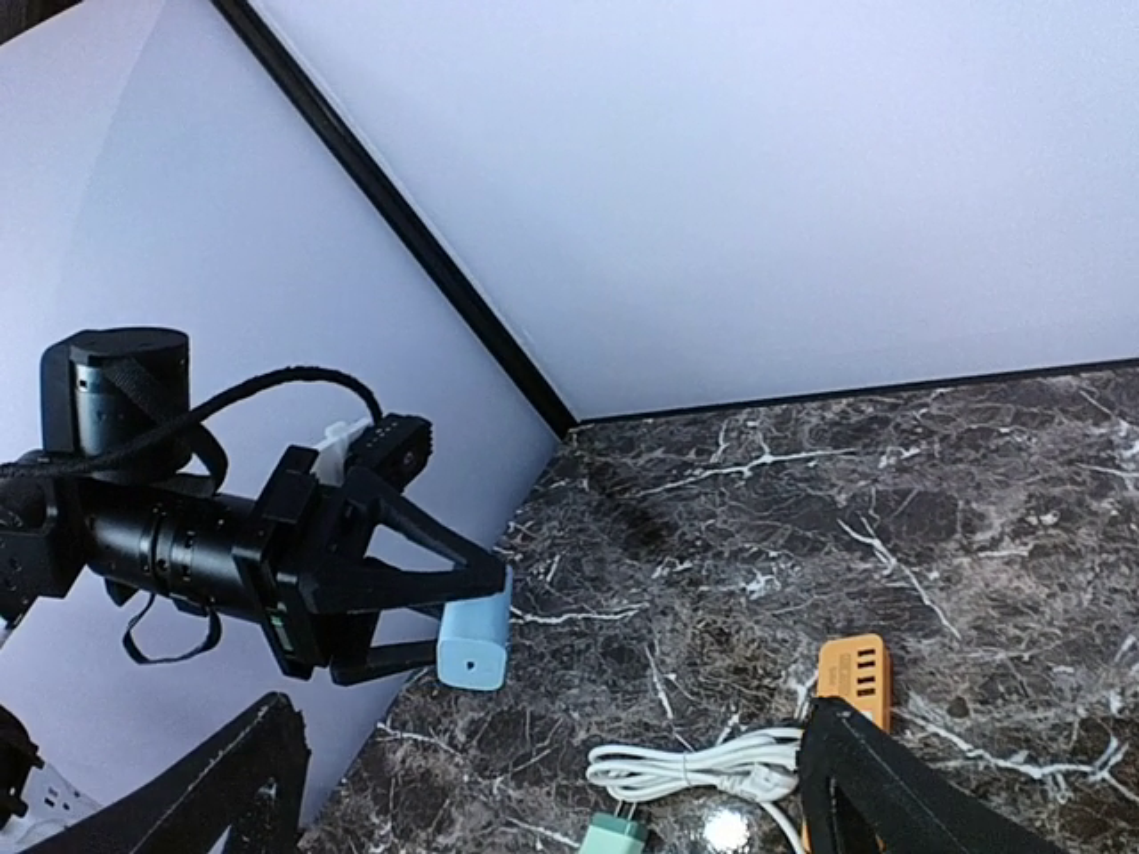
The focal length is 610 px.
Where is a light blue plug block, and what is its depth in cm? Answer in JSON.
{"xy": [472, 648], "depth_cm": 23.1}
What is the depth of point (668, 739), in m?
0.451
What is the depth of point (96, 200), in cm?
52.5
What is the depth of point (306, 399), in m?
0.707
